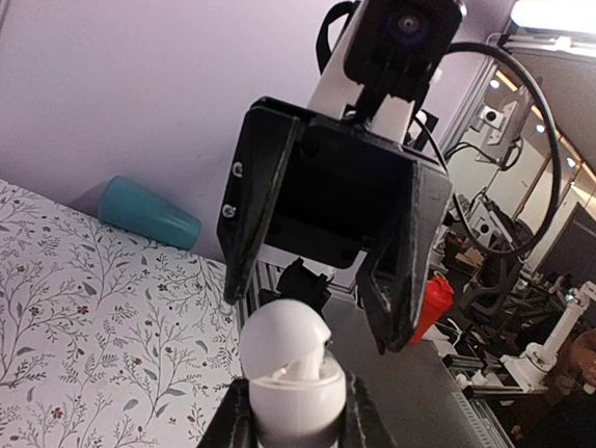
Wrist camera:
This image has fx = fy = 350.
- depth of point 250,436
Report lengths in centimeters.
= 7
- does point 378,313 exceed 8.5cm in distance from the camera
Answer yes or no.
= yes
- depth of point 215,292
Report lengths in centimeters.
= 65
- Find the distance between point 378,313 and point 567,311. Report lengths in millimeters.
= 1025
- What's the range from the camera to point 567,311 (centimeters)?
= 80
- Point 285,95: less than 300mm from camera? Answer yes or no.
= no
